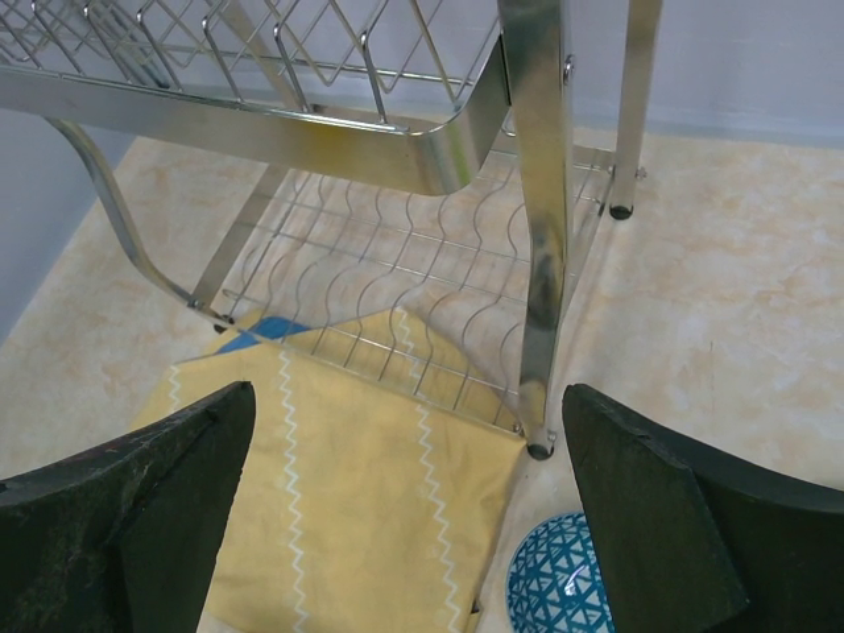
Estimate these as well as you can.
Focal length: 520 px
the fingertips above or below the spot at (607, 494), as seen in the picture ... above
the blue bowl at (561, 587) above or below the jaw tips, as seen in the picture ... below
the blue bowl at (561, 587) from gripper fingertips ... 0.336 metres
